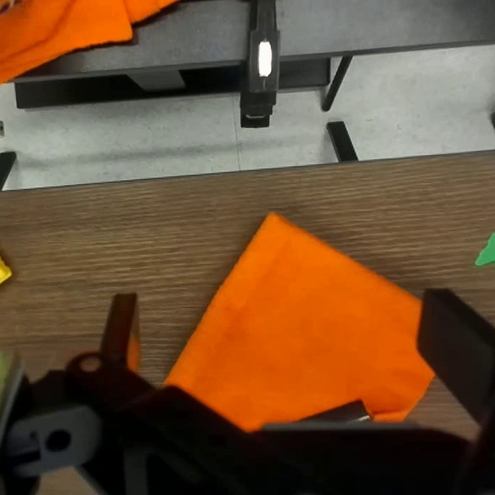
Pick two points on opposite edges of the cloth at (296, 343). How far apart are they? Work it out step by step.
Physical size: about 15.1 cm
Edges: (215, 295), (410, 412)
Apparent size = sqrt((410 - 215)^2 + (412 - 295)^2) = 227 px
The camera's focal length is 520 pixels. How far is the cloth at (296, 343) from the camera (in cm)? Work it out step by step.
Distance = focal length * physical size / apparent size = 520 * 15.1 / 227 = 34.6 cm
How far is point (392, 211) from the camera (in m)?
0.346
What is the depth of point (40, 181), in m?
1.087
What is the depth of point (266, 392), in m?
0.363
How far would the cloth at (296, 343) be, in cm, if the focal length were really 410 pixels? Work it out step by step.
Distance = focal length * physical size / apparent size = 410 * 15.1 / 227 = 27.3 cm
